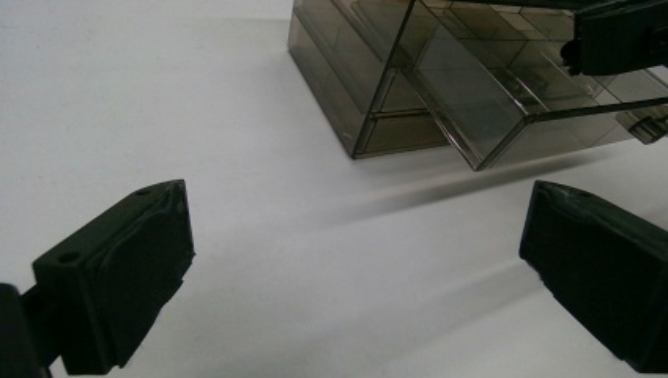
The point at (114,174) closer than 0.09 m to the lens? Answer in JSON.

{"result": false}

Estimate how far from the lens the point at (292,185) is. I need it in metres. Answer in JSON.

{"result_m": 0.199}

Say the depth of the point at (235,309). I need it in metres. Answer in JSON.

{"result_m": 0.149}

